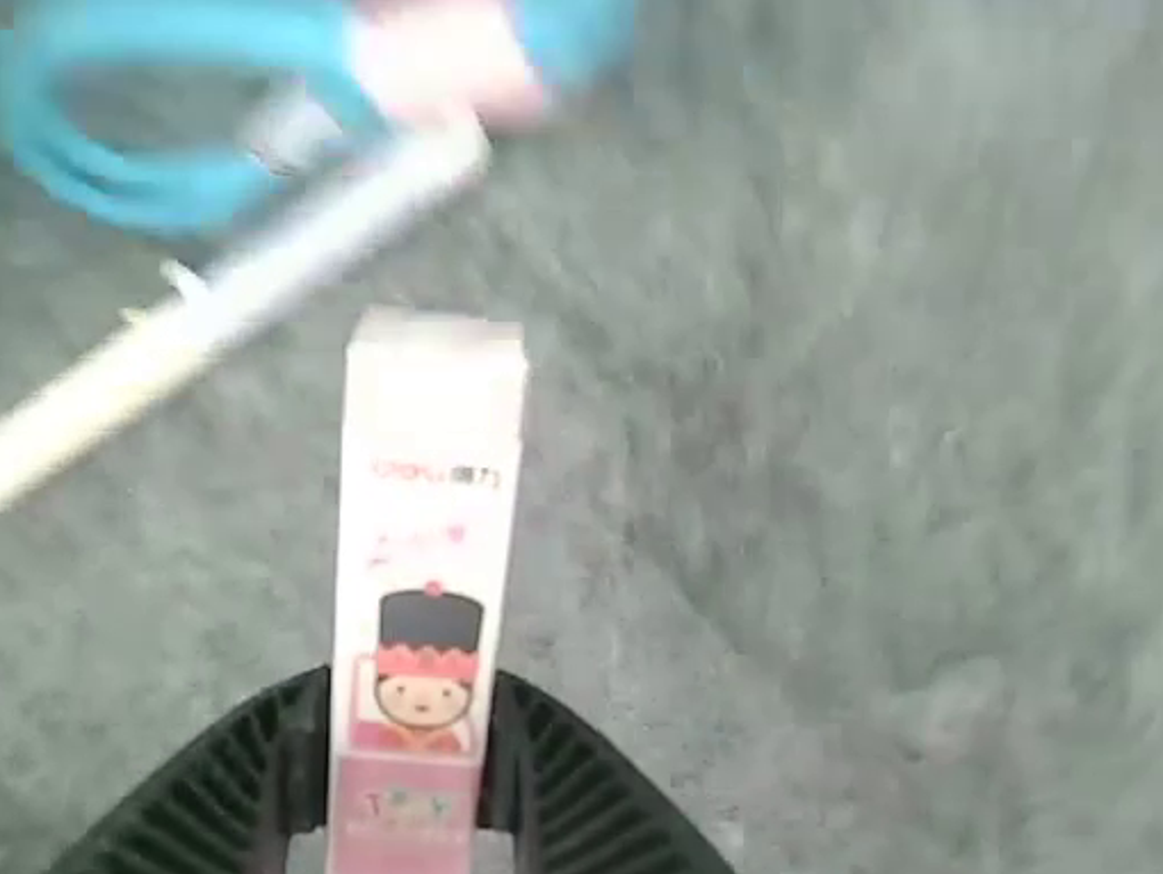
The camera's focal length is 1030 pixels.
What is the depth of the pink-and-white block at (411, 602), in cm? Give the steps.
Real size ~ 1.8 cm
Edges: (335, 596), (501, 609)
Size in pixels = sqrt((501 - 335)**2 + (609 - 596)**2) = 167 px
Distance from the camera = focal length * real size / size in pixels = 1030 * 1.8 / 167 = 11.1 cm
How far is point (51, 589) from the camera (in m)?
0.23
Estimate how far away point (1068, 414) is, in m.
0.23
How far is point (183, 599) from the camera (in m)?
0.23
